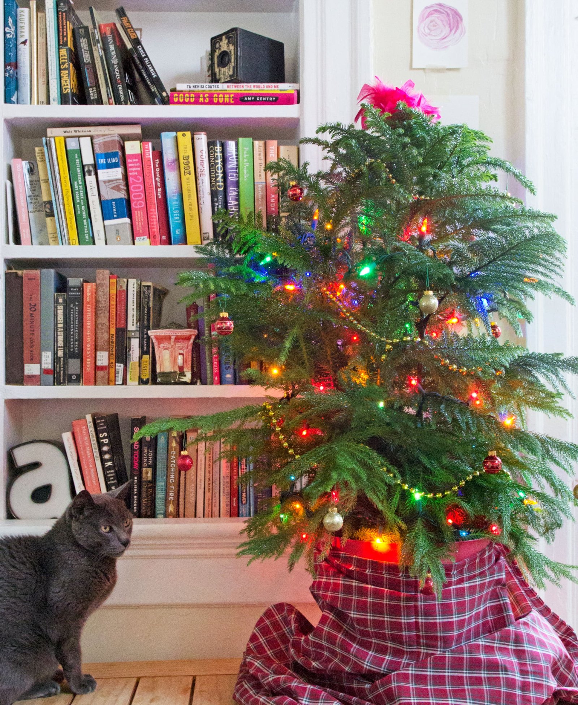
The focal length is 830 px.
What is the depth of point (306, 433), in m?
1.314
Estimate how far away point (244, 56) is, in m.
1.665
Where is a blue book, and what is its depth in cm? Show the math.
Location: (173, 187)
Endpoints: (168, 132), (179, 244)
Span in pixels = sqrt((179 - 168)^2 + (244 - 132)^2) = 113 px
True span ≈ 22.5 cm
Distance from the camera = focal length * true span / span in pixels = 830 * 22.5 / 113 = 165.3 cm
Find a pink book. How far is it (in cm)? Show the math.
Location: (150, 193)
Endpoints: (146, 142), (155, 244)
Span in pixels = sqrt((155 - 146)^2 + (244 - 142)^2) = 102 px
True span ≈ 20.7 cm
Distance from the camera = focal length * true span / span in pixels = 830 * 20.7 / 102 = 168.4 cm
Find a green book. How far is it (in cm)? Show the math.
Location: (79, 191)
Endpoints: (70, 137), (86, 244)
Span in pixels = sqrt((86 - 70)^2 + (244 - 137)^2) = 108 px
True span ≈ 21.7 cm
Distance from the camera = focal length * true span / span in pixels = 830 * 21.7 / 108 = 166.8 cm
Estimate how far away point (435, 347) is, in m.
1.265
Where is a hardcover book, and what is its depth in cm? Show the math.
Location: (47, 321)
Endpoints: (44, 385), (51, 269)
Span in pixels = sqrt((51 - 44)^2 + (385 - 269)^2) = 116 px
True span ≈ 23.1 cm
Distance from the camera = focal length * true span / span in pixels = 830 * 23.1 / 116 = 165.3 cm
